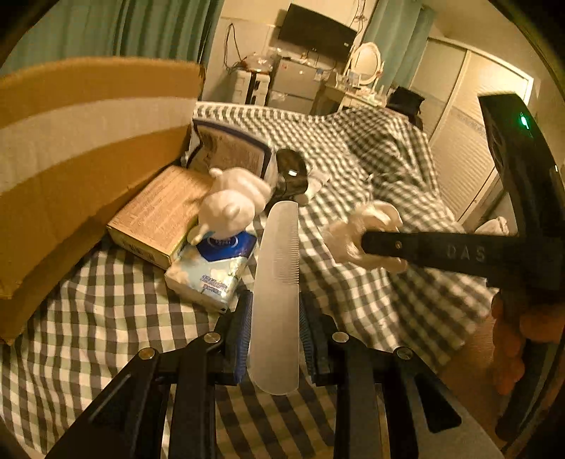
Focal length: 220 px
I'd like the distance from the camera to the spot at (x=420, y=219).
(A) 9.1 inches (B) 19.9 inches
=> A
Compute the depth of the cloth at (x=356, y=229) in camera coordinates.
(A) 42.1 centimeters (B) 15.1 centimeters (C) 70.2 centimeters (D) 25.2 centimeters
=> B
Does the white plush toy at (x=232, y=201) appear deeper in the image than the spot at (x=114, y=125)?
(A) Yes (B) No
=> A
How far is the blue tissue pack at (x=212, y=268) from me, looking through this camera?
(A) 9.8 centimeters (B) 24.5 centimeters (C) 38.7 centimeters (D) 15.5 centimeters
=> D
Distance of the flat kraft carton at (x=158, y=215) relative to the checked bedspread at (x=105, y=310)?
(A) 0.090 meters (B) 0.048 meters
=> A
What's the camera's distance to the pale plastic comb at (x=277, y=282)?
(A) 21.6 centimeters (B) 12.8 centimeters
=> B
